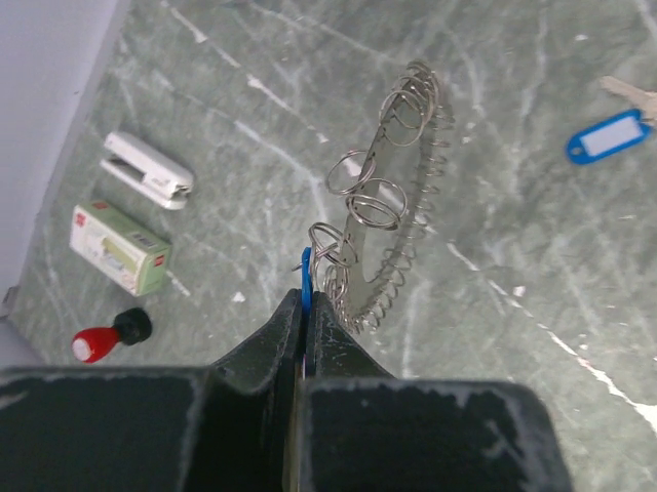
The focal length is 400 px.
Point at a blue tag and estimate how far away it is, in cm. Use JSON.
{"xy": [617, 133], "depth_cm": 26.0}
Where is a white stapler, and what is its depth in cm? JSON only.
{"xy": [136, 163], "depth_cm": 39.4}
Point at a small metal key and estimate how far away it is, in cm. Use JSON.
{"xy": [623, 91], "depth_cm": 25.7}
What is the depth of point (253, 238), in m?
0.391
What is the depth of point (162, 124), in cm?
40.8
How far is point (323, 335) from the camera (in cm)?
9.5
